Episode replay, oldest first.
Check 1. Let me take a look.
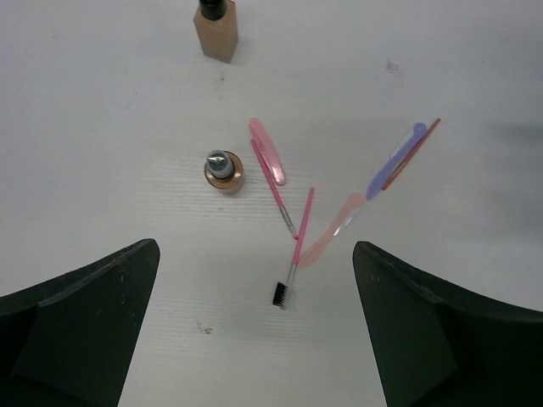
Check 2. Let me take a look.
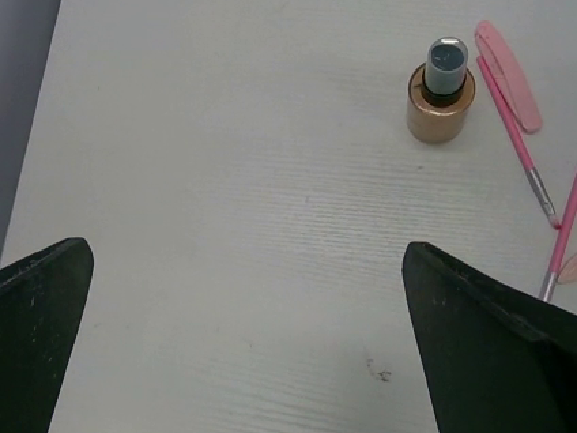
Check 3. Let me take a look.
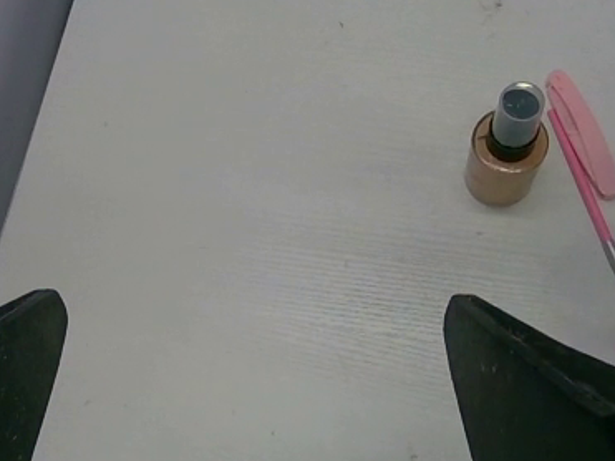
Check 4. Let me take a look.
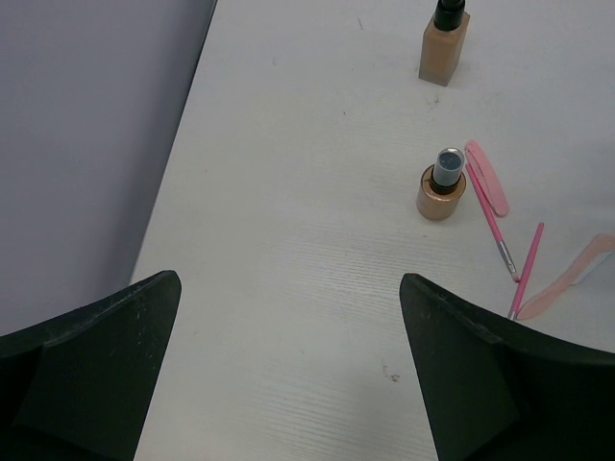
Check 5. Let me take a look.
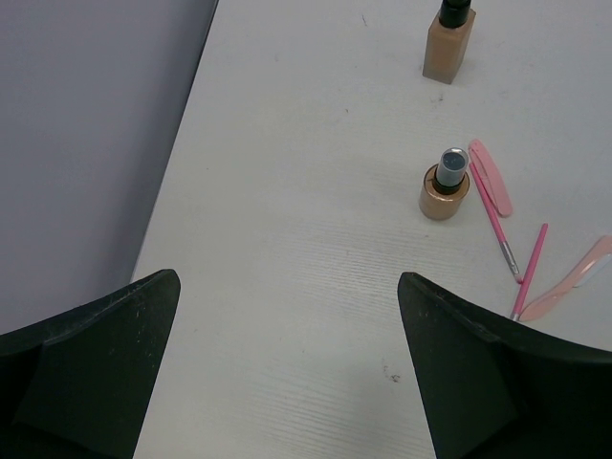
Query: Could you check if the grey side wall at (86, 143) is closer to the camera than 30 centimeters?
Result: No
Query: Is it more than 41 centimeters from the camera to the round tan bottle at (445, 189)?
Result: No
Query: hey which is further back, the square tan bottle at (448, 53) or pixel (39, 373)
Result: The square tan bottle at (448, 53)
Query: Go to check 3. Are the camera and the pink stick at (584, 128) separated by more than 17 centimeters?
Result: Yes
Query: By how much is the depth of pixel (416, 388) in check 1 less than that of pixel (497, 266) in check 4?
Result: 24.0 centimeters
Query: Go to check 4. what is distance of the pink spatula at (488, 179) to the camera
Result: 34.6 centimeters
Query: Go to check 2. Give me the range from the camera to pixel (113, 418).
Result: 35.1 centimeters
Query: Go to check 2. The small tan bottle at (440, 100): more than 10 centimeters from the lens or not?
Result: Yes
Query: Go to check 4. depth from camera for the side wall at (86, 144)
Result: 37.2 centimeters
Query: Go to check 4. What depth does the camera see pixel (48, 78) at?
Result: 32.5 centimeters
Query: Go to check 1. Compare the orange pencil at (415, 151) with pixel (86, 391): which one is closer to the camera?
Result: Pixel (86, 391)
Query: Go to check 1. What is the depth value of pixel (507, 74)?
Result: 37.8 centimeters
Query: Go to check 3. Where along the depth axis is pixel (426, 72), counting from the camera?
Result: 38.9 centimeters
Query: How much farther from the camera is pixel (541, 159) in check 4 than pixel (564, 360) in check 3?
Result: 24.2 centimeters
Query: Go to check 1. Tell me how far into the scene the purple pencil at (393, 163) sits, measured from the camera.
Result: 36.6 centimeters
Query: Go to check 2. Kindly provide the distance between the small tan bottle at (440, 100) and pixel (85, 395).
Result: 29.3 centimeters
